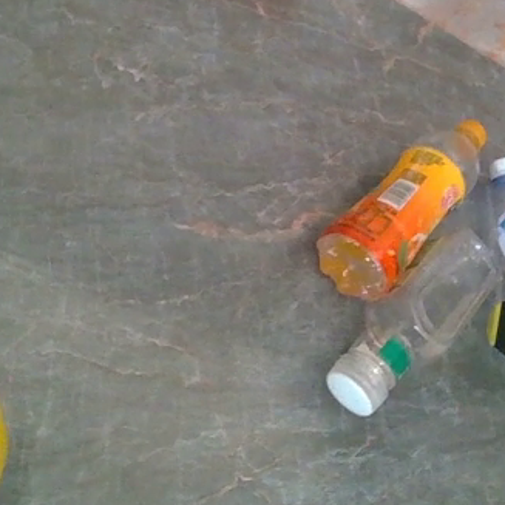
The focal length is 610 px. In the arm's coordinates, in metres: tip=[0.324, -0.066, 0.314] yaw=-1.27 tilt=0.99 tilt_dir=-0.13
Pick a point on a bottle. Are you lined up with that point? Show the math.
Bottle: at (366, 250)
Spot straight below the gripper: (12, 431)
Offset right in the image ≈ 0.199 m
Offset up in the image ≈ 0.115 m
Image right, in the arm's axes = (cos(yaw), sin(yaw)) = (cos(-1.27), sin(-1.27)) = (0.296, -0.955)
Image up, in the arm's axes = (-sin(yaw), cos(yaw)) = (0.955, 0.296)
Move = offset right × image right + offset up × image up = 0.199 × (0.296, -0.955) + 0.115 × (0.955, 0.296) = (0.169, -0.156) m
New position = tip + move = (0.324, -0.066) + (0.169, -0.156) = (0.493, -0.222) m
Distance to move = √(0.169² + (-0.156)²) = 0.230 m
Lined up (within 0.02 m)? 0.230 ≥ 0.02, so no
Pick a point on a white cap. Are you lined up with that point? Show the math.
White cap: at (359, 379)
Spot straight below the gripper: (12, 431)
Offset right in the image ≈ 0.203 m
Offset up in the image ≈ 0.032 m
Image right, in the arm's axes = (cos(yaw), sin(yaw)) = (cos(-1.27), sin(-1.27)) = (0.296, -0.955)
Image up, in the arm's axes = (-sin(yaw), cos(yaw)) = (0.955, 0.296)
Move = offset right × image right + offset up × image up = 0.203 × (0.296, -0.955) + 0.032 × (0.955, 0.296) = (0.091, -0.184) m
New position = tip + move = (0.324, -0.066) + (0.091, -0.184) = (0.415, -0.250) m
Distance to move = √(0.091² + (-0.184)²) = 0.205 m
Lined up (within 0.02 m)? 0.205 ≥ 0.02, so no
